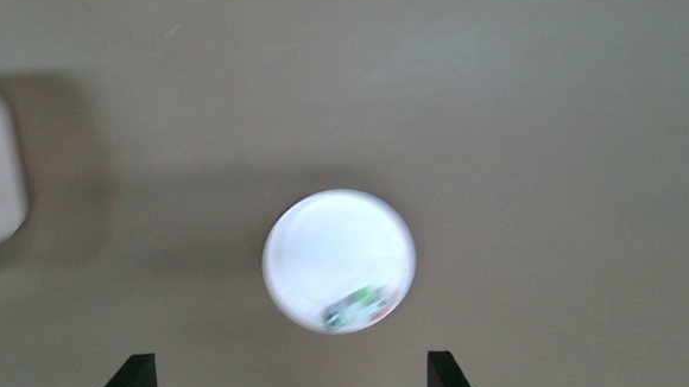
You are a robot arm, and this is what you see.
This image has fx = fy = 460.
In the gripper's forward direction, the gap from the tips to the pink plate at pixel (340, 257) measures 42.0 centimeters.
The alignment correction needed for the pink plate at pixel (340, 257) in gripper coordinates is 3.8 centimeters right and 7.0 centimeters down.
